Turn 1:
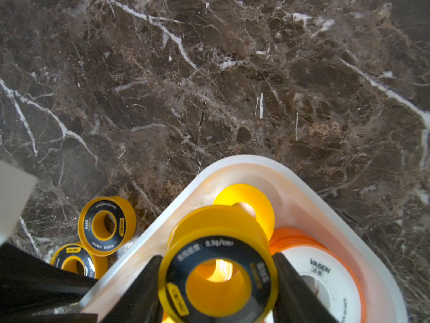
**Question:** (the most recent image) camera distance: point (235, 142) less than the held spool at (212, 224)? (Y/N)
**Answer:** N

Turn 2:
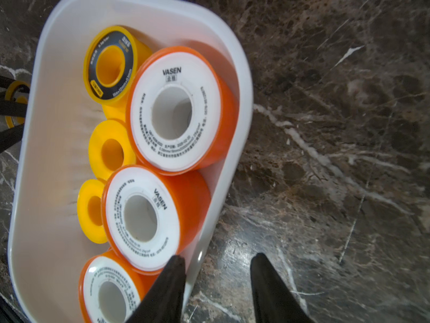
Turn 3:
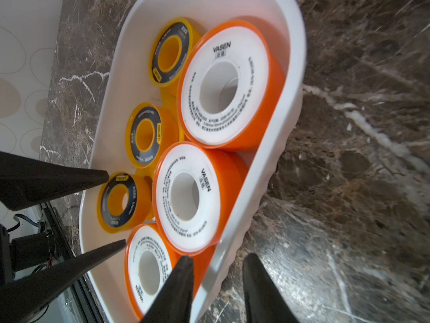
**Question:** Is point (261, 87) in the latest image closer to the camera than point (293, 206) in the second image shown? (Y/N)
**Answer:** Y

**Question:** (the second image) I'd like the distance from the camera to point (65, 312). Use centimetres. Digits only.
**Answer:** 16.4

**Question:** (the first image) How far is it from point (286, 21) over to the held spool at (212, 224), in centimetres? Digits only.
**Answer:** 22.0

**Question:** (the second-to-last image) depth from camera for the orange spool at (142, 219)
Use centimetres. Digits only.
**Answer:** 13.4

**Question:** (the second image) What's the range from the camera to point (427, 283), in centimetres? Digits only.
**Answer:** 11.5

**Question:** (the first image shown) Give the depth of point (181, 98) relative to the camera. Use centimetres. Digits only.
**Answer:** 20.7

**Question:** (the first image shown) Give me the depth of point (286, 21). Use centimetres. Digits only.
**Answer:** 19.6

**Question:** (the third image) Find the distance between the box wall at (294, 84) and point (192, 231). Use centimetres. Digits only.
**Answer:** 9.9

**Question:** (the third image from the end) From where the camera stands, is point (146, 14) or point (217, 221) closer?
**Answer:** point (217, 221)

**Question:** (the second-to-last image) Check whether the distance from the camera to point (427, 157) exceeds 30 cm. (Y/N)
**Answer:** N

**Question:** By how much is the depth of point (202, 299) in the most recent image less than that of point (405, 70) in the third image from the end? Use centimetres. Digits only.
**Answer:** 7.6

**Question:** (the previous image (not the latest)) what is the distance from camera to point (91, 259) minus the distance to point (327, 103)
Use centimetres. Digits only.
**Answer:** 2.2

